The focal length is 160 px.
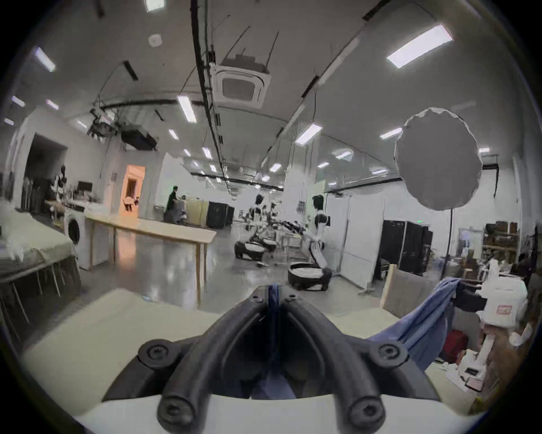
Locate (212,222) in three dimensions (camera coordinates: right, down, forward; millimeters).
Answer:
(-2899, 259, 7630)

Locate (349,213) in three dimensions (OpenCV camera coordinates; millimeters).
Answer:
(1699, -83, 3194)

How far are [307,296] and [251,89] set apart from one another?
140.49 inches

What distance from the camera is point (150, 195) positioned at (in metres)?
5.30

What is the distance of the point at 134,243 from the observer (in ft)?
9.44

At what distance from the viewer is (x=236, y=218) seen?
323.43 inches

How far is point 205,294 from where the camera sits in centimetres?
178.9

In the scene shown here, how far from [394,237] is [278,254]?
3.27m

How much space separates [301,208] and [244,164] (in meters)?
4.49

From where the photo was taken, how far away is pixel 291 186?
6007mm

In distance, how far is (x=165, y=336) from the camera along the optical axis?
0.49m

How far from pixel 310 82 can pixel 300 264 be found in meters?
4.81

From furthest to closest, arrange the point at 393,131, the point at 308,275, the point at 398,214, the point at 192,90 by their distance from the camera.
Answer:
1. the point at 398,214
2. the point at 393,131
3. the point at 192,90
4. the point at 308,275

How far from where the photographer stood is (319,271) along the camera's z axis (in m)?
2.41

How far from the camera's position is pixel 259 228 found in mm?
3835

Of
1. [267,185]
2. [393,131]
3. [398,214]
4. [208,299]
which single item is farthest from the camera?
[267,185]

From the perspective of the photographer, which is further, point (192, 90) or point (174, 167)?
point (174, 167)

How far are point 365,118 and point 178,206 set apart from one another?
7.91 metres

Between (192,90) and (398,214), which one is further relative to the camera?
(398,214)

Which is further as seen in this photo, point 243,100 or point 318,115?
point 318,115

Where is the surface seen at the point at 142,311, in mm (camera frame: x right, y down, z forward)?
(-685, 504, 575)

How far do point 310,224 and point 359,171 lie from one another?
7703mm

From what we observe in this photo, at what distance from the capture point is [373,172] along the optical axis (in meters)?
8.03
